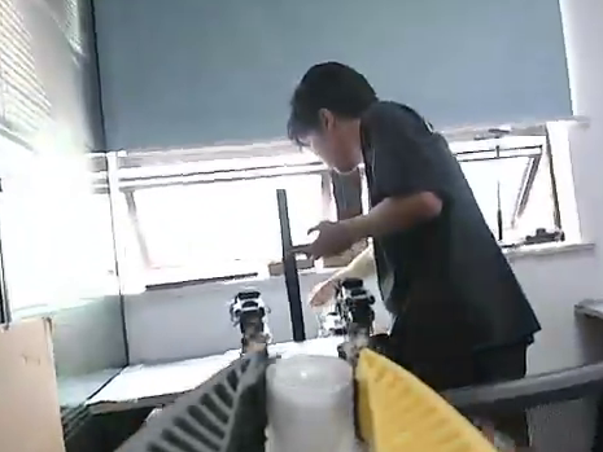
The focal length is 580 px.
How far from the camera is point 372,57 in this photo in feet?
6.627

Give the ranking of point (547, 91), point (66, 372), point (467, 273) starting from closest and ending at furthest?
point (467, 273), point (66, 372), point (547, 91)

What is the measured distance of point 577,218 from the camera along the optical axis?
2015 millimetres

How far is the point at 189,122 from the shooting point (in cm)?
202.8

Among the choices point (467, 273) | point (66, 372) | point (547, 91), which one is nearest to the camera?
point (467, 273)

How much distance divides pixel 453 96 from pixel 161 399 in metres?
1.352

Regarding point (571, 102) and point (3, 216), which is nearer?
point (3, 216)

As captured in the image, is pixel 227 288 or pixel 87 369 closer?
pixel 87 369

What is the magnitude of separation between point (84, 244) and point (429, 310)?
1146 mm

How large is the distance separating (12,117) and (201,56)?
32.10 inches

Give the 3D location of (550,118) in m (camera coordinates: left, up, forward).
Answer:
(-0.867, 0.375, 2.019)

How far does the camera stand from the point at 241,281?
2.112 m

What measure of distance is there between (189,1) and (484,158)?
1160mm

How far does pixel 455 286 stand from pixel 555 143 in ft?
4.068

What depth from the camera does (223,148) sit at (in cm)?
203.0

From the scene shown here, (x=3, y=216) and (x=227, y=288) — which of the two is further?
(x=227, y=288)

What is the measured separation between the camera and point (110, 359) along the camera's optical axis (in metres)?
1.917

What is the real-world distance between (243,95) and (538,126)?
40.87 inches

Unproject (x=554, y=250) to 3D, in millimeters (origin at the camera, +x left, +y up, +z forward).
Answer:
(-875, -85, 1994)

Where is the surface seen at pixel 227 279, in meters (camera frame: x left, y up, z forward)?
(0.267, -0.193, 2.123)

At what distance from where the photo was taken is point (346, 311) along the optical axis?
119.4 cm

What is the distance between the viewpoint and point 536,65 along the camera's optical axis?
6.633ft

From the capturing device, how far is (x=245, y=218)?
7.071 ft
